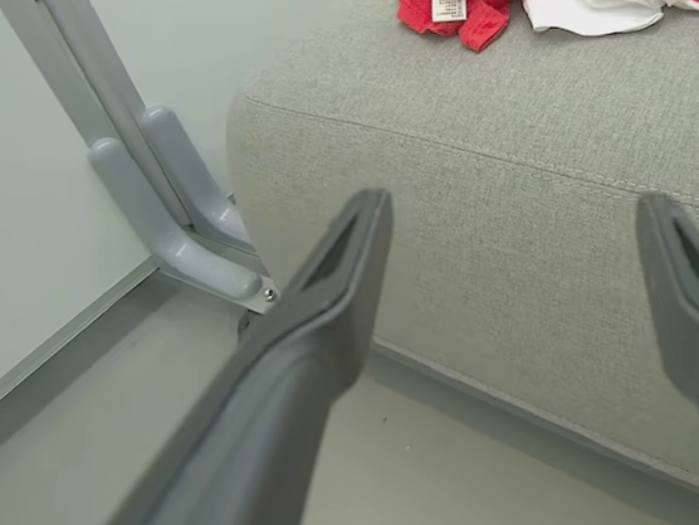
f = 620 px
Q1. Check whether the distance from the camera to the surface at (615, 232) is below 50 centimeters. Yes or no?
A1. Yes.

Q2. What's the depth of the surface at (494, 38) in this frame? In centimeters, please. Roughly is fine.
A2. 42

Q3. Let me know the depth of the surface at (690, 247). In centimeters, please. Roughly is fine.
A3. 9

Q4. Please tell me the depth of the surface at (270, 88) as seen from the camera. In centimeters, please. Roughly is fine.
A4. 52

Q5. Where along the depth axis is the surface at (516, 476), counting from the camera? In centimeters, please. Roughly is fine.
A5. 57

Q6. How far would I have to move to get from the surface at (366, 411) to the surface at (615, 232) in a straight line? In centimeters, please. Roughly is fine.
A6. 40

